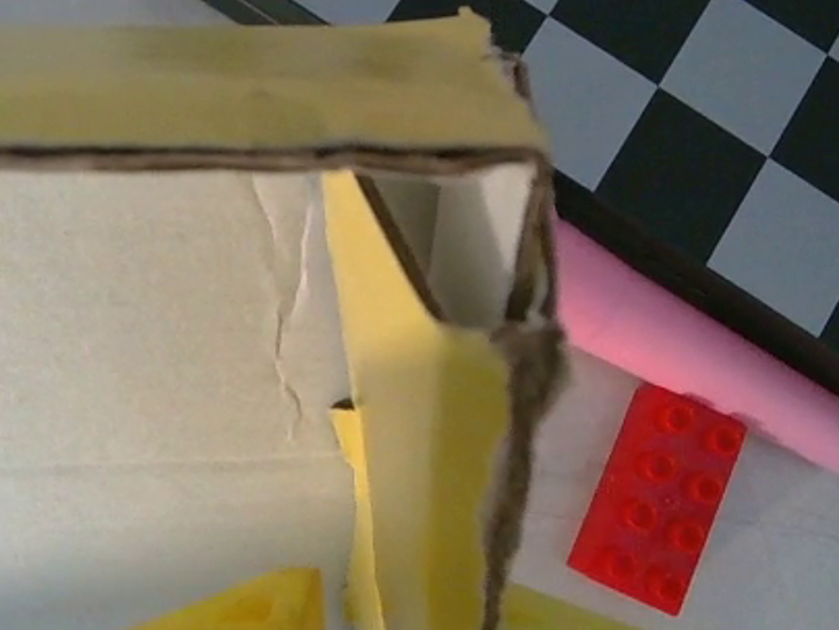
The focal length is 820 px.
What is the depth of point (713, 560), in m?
0.268
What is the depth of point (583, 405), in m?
0.271
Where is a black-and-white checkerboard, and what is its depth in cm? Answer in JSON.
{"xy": [769, 13], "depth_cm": 25.1}
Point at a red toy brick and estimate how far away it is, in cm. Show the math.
Position in the image: (657, 498)
Edges: (621, 592), (697, 403)
Apparent size = √((697 - 621)² + (592 - 403)²) = 204 px
Real size ≈ 6.3 cm
Depth = focal length × real size / apparent size = 820 × 6.3 / 204 = 25.3 cm
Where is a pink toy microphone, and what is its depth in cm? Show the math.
Position in the image: (616, 313)
Edges: (681, 393), (722, 328)
Apparent size = √((722 - 681)² + (393 - 328)²) = 77 px
Real size ≈ 2.3 cm
Depth = focal length × real size / apparent size = 820 × 2.3 / 77 = 24.5 cm
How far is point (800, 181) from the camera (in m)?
0.244
